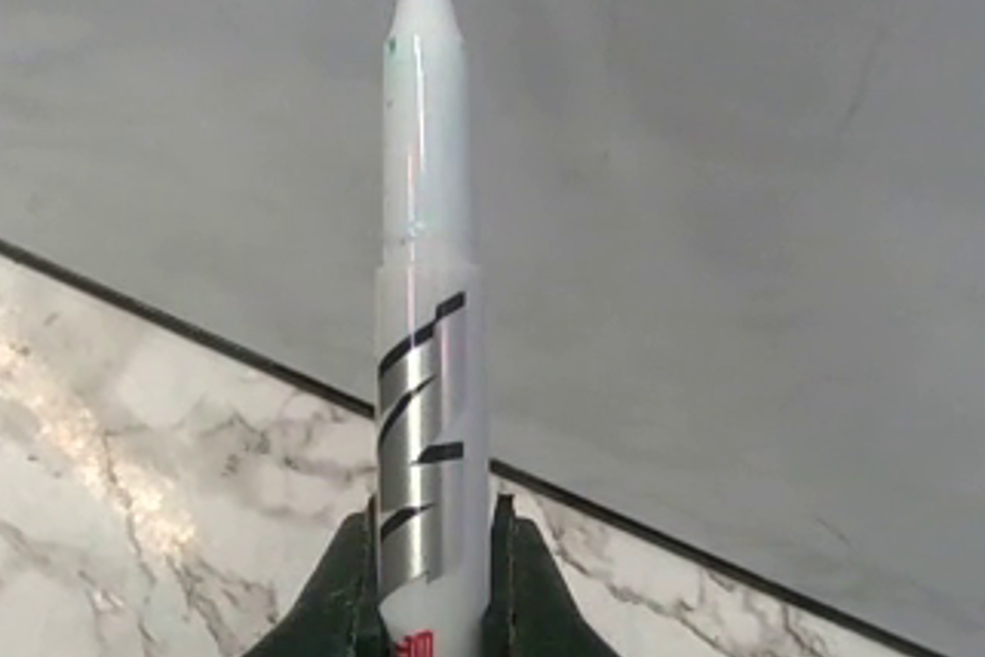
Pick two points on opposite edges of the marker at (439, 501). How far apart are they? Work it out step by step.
Physical size ≈ 1.0 cm
Endpoints: (378, 501), (489, 501)
Size in the image = 489 - 378 = 111 px
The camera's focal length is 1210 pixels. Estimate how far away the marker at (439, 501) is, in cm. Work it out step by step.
Distance = focal length × physical size / size in the image = 1210 × 1.0 / 111 = 10.9 cm
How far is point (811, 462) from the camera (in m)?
0.282
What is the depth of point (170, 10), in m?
0.299
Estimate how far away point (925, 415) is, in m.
0.281
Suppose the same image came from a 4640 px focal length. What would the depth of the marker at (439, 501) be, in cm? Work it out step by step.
Distance = focal length × physical size / size in the image = 4640 × 1.0 / 111 = 41.8 cm
